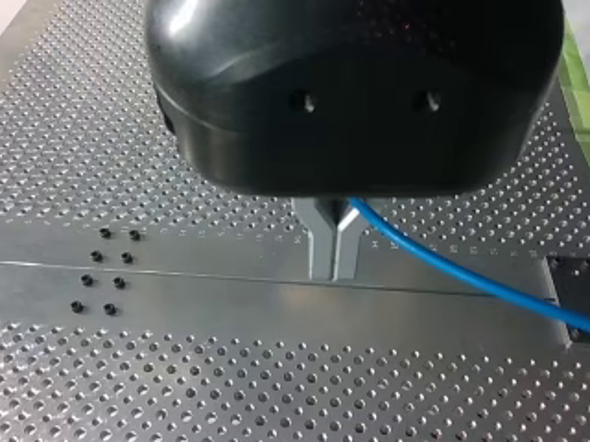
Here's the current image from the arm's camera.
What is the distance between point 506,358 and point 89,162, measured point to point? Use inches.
The distance is about 19.1 inches.

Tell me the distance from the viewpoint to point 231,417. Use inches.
Somewhere near 17.6 inches.

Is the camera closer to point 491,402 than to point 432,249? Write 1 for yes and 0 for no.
1

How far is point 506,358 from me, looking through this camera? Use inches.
Roughly 19.3 inches.

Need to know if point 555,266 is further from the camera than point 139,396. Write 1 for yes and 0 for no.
1

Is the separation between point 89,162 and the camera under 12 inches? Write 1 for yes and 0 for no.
0

